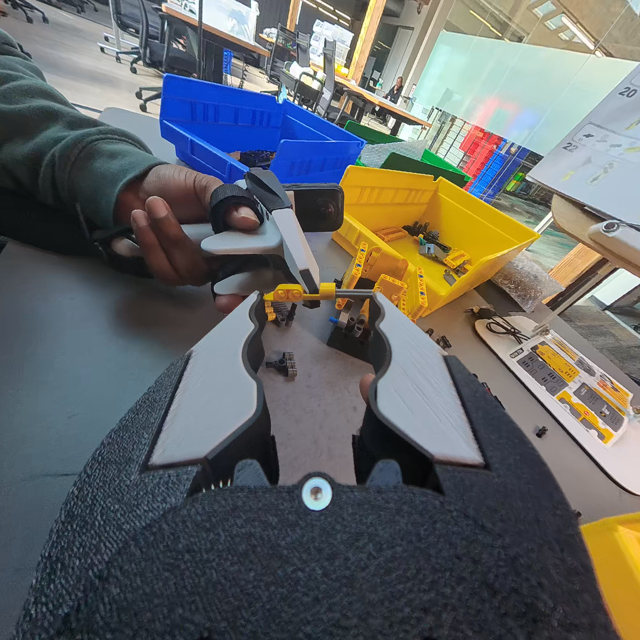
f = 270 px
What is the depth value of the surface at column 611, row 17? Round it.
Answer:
I'd estimate 303 centimeters.
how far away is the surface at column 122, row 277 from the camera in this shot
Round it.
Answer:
Depth: 25 centimeters.
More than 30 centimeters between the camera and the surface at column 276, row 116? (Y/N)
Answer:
Y
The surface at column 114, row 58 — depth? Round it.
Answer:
About 315 centimeters from the camera.
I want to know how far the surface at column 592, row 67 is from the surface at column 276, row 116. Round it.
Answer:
Approximately 465 centimeters.
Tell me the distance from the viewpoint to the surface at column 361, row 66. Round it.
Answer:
I'd estimate 444 centimeters.
